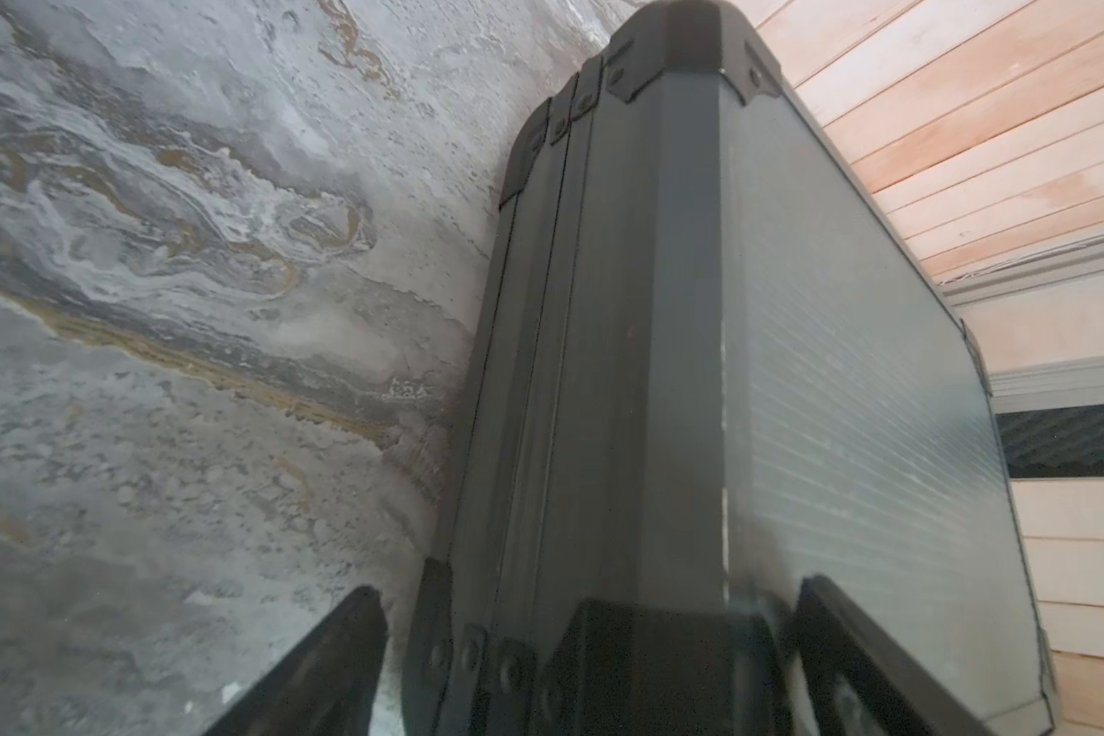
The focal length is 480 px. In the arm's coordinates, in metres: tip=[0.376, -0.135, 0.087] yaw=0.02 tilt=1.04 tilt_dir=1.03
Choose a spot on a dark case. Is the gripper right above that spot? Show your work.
Dark case: at (605, 565)
Going straight down, the gripper lands at: (591, 602)
Error right in the image: about -0.002 m
Error up in the image: about 0.007 m
Image right, in the arm's axes = (cos(yaw), sin(yaw)) = (cos(0.02), sin(0.02)) = (1.000, 0.020)
Image up, in the arm's axes = (-sin(yaw), cos(yaw)) = (-0.020, 1.000)
Move = error right * image right + error up * image up = -0.002 * (1.000, 0.020) + 0.007 * (-0.020, 1.000) = (-0.002, 0.007) m
Goal = tip + move = (0.376, -0.135) + (-0.002, 0.007) = (0.374, -0.128) m
Length of the move = sqrt((-0.002)^2 + 0.007^2) = 0.007 m
Lined up (within 0.02 m)? 0.007 < 0.02, so yes
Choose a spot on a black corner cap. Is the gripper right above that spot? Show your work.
Black corner cap: at (685, 33)
Going straight down, the gripper lands at: (591, 602)
Error right in the image: about 0.018 m
Error up in the image: about 0.137 m
Image right, in the arm's axes = (cos(yaw), sin(yaw)) = (cos(0.02), sin(0.02)) = (1.000, 0.020)
Image up, in the arm's axes = (-sin(yaw), cos(yaw)) = (-0.020, 1.000)
Move = error right * image right + error up * image up = 0.018 * (1.000, 0.020) + 0.137 * (-0.020, 1.000) = (0.015, 0.137) m
Goal = tip + move = (0.376, -0.135) + (0.015, 0.137) = (0.391, 0.002) m
Length of the move = sqrt(0.015^2 + 0.137^2) = 0.138 m
Lined up (within 0.02 m)? 0.138 >= 0.02, so no
